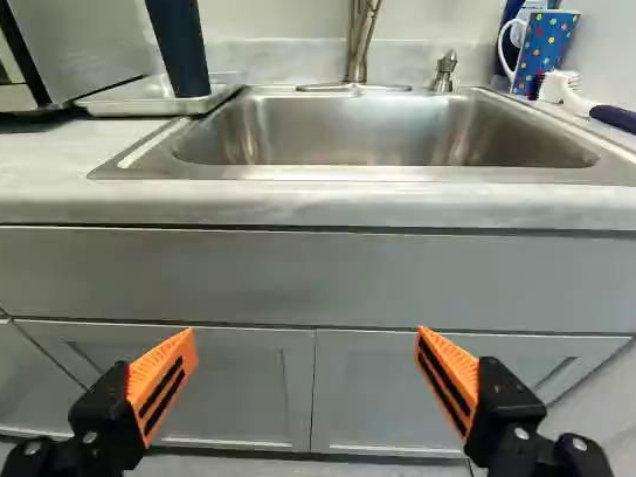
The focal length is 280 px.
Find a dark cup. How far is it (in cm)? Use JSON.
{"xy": [171, 1], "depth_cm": 42.0}
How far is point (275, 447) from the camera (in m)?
0.757
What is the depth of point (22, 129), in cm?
42.7
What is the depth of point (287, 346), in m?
0.429
